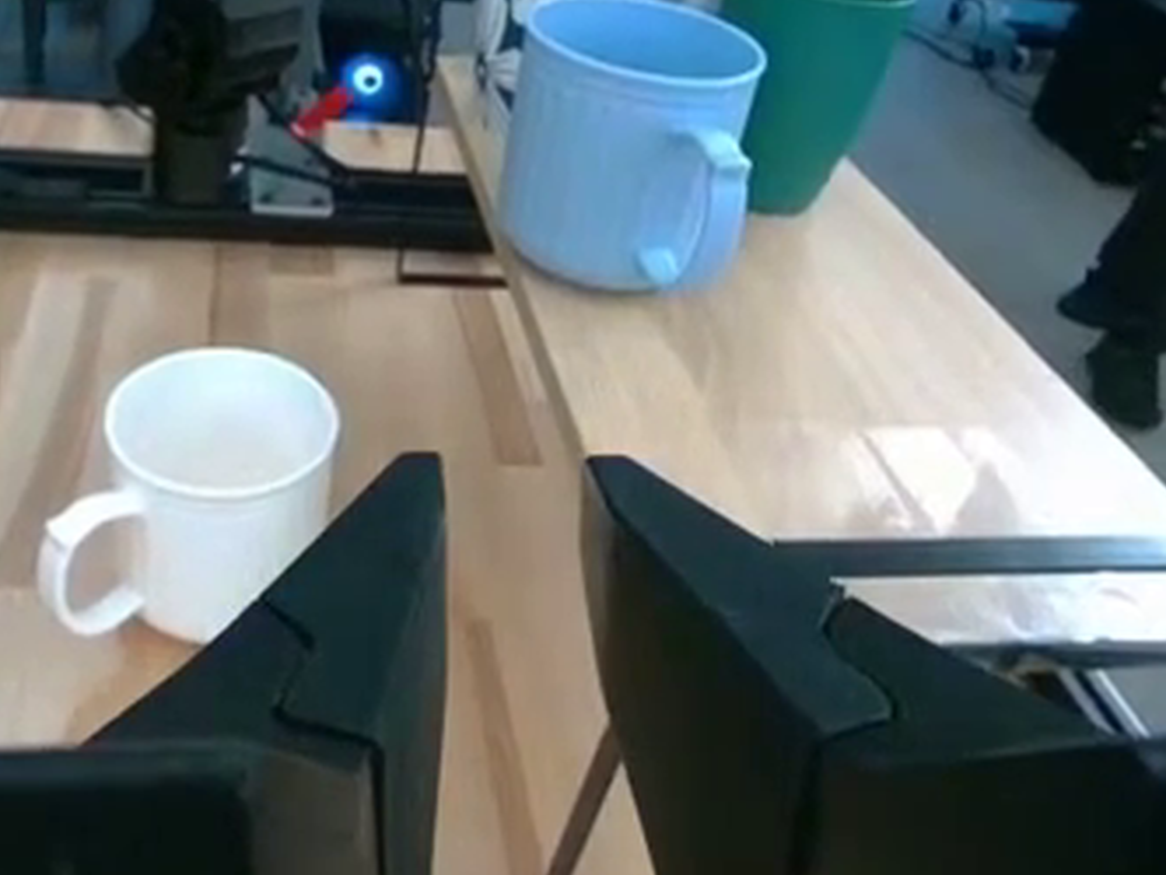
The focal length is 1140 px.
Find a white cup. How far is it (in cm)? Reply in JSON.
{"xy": [215, 414], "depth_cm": 46.5}
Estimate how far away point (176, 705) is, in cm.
6.1
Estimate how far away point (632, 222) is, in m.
0.40
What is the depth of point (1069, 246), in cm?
286.4
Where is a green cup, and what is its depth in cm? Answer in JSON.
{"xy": [824, 8], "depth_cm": 47.6}
